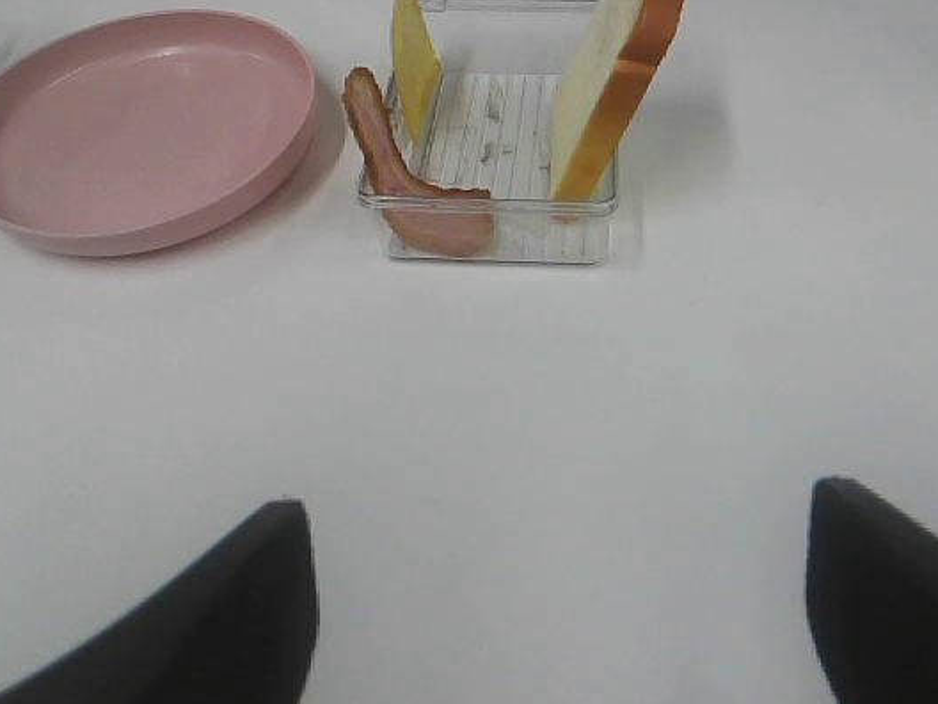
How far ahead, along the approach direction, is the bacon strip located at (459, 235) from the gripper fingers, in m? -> 0.351 m
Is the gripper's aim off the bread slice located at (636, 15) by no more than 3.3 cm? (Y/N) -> N
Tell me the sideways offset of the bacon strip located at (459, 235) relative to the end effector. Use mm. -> 39 mm left
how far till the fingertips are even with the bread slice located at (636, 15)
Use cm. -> 33.5 cm
